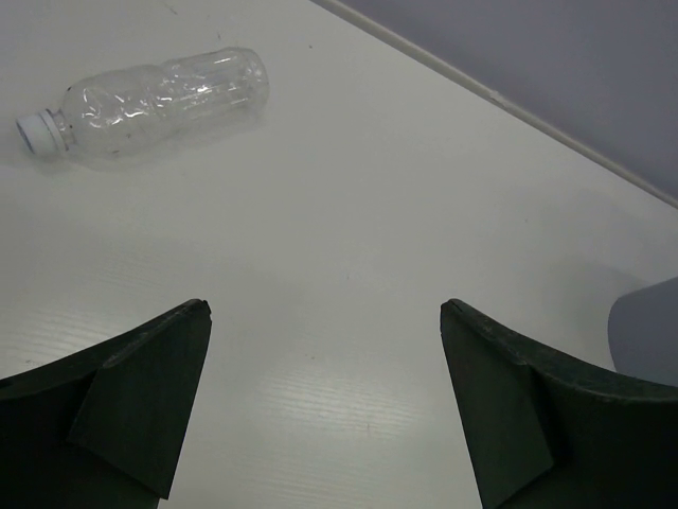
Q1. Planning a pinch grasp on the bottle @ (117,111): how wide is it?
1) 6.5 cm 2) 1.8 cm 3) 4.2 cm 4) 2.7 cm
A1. 1

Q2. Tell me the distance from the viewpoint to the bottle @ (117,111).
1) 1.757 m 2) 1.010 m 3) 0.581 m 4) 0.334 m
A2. 4

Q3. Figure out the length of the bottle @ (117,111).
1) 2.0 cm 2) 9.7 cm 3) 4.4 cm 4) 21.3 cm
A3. 4

